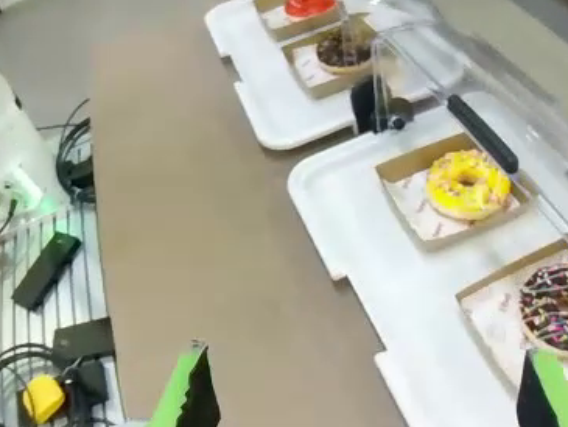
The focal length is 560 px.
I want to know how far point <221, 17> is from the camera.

Approximately 100.9 cm

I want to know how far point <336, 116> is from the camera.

Approximately 74.3 cm

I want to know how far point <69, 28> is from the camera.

Approximately 329.1 cm

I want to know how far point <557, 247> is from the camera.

Approximately 52.5 cm

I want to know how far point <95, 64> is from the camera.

Approximately 104.9 cm

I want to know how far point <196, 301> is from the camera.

Approximately 62.5 cm

